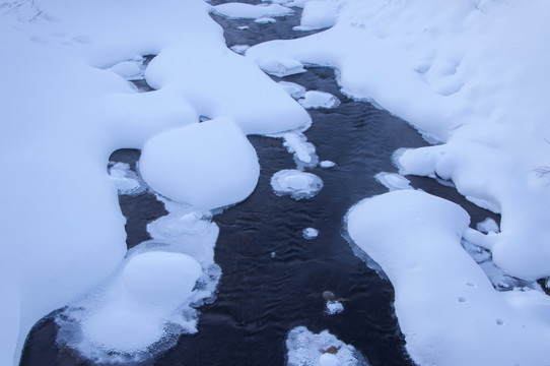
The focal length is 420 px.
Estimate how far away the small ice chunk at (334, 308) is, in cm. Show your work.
Edges: (325, 307), (344, 307)
Real size ≈ 16.7 cm
Apparent size = 344 - 325 = 19 px
Distance = focal length * real size / apparent size = 420 * 16.7 / 19 = 369.2 cm
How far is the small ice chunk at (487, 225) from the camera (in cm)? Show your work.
Edges: (476, 226), (499, 226)
Real size ≈ 24.7 cm
Apparent size = 499 - 476 = 23 px
Distance = focal length * real size / apparent size = 420 * 24.7 / 23 = 451.0 cm
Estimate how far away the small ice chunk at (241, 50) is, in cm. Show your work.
Edges: (230, 47), (250, 47)
Real size ≈ 38.4 cm
Apparent size = 250 - 230 = 20 px
Distance = focal length * real size / apparent size = 420 * 38.4 / 20 = 806.4 cm
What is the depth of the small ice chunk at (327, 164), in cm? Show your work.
Edges: (319, 164), (335, 164)
Real size ≈ 21.1 cm
Apparent size = 335 - 319 = 16 px
Distance = focal length * real size / apparent size = 420 * 21.1 / 16 = 553.9 cm
